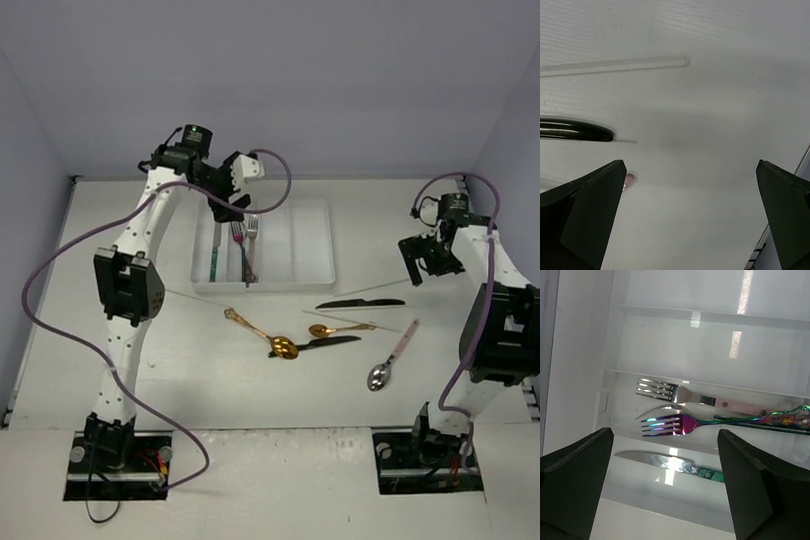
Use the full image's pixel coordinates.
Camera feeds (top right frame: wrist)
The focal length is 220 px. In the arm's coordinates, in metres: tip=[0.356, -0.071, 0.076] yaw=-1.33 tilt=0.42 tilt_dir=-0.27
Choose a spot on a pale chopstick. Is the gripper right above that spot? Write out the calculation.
Pale chopstick: at (601, 66)
Where the gripper would land: (674, 120)
Offset right in the picture: about -0.056 m
Offset up in the picture: about 0.054 m
Picture right, in the arm's axes = (cos(yaw), sin(yaw)) = (cos(-1.33), sin(-1.33)) = (0.238, -0.971)
Picture up, in the arm's axes = (-sin(yaw), cos(yaw)) = (0.971, 0.238)
Move = offset right * picture right + offset up * picture up = -0.056 * (0.238, -0.971) + 0.054 * (0.971, 0.238) = (0.039, 0.067) m
New position = tip + move = (0.356, -0.071) + (0.039, 0.067) = (0.395, -0.004) m
Length of the move = sqrt(0.039^2 + 0.067^2) = 0.078 m
Lined up (within 0.02 m)? 0.078 >= 0.02, so no
